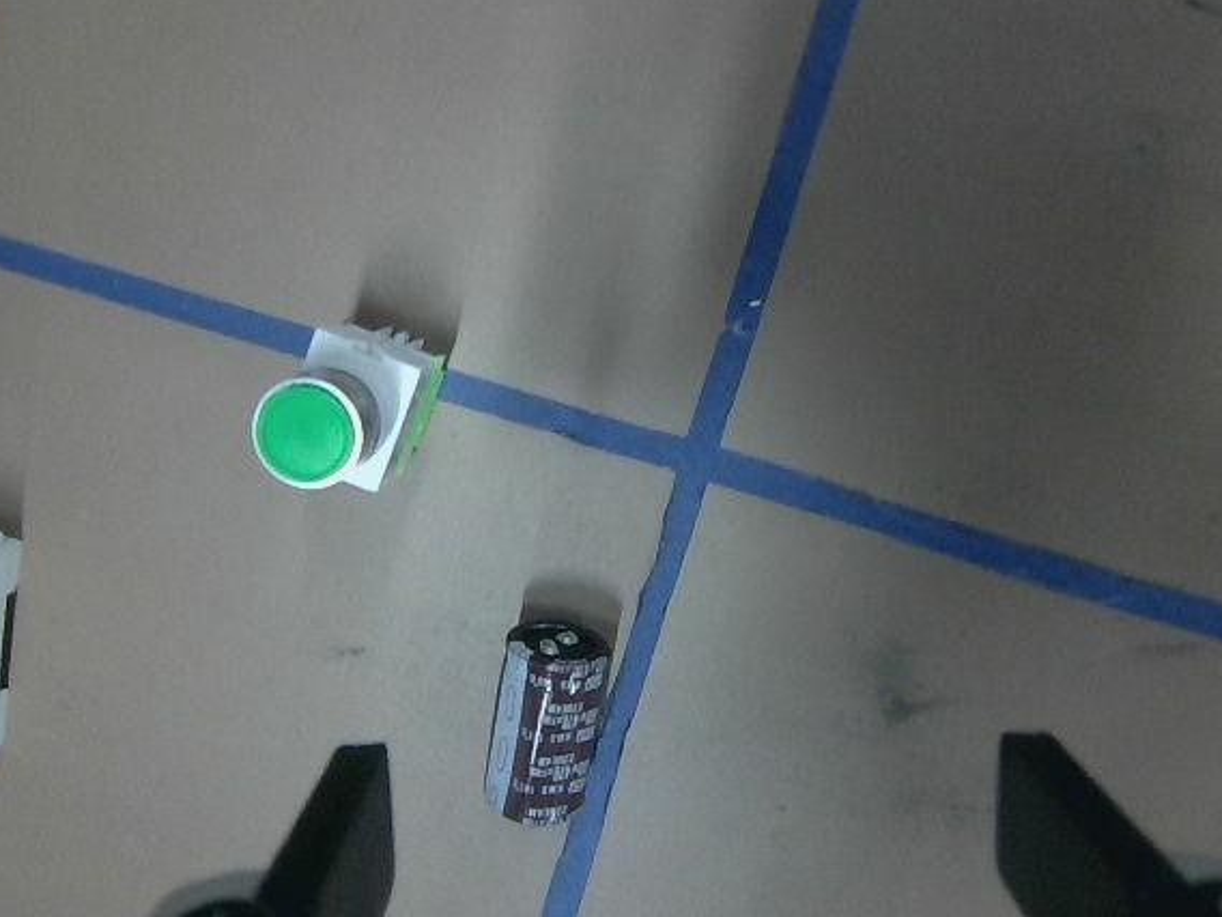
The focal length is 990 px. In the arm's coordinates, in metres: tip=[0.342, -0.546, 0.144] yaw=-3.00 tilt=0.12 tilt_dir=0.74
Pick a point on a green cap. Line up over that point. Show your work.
Green cap: at (304, 427)
Where the gripper would land: (696, 517)
Offset right in the picture ≈ -0.093 m
Offset up in the picture ≈ 0.040 m
Picture right, in the arm's axes = (cos(yaw), sin(yaw)) = (cos(-3.00), sin(-3.00)) = (-0.990, -0.141)
Picture up, in the arm's axes = (-sin(yaw), cos(yaw)) = (0.141, -0.990)
Move = offset right × picture right + offset up × picture up = -0.093 × (-0.990, -0.141) + 0.040 × (0.141, -0.990) = (0.098, -0.026) m
Target = tip + move = (0.342, -0.546) + (0.098, -0.026) = (0.440, -0.572) m
Length of the move = √(0.098² + (-0.026)²) = 0.101 m
Already lined up (within 0.02 m)? 0.101 ≥ 0.02, so no
